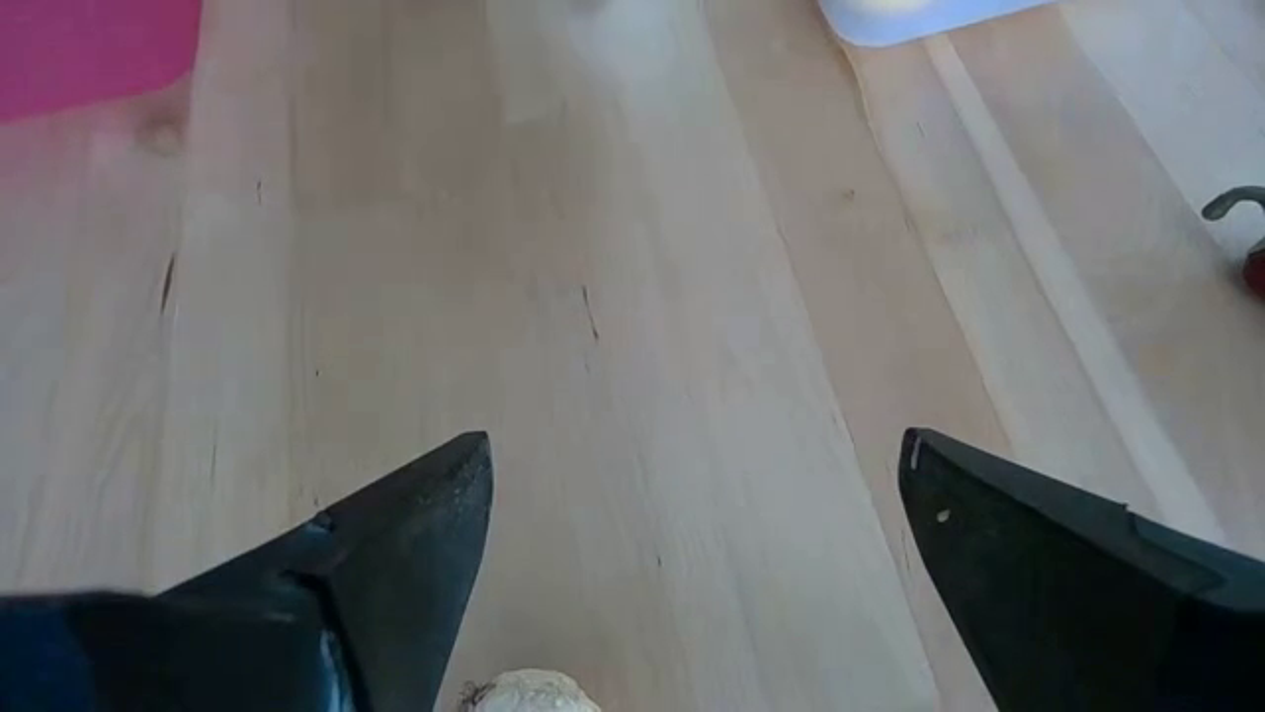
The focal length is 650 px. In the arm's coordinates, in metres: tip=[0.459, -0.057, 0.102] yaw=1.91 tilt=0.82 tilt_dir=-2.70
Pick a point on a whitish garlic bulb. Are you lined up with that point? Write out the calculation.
Whitish garlic bulb: pixel (516, 683)
Spot straight below the gripper: (700, 554)
Gap right in the picture ≈ -0.051 m
Gap up in the picture ≈ -0.036 m
Picture right, in the arm's axes = (cos(yaw), sin(yaw)) = (cos(1.91), sin(1.91)) = (-0.333, 0.943)
Picture up, in the arm's axes = (-sin(yaw), cos(yaw)) = (-0.943, -0.333)
Move = gap right * picture right + gap up * picture up = -0.051 * (-0.333, 0.943) + (-0.036) * (-0.943, -0.333) = (0.051, -0.036) m
Target = tip + move = (0.459, -0.057) + (0.051, -0.036) = (0.510, -0.093) m
Length of the move = sqrt(0.051^2 + (-0.036)^2) = 0.062 m
Lined up (within 0.02 m)? 0.062 >= 0.02, so no
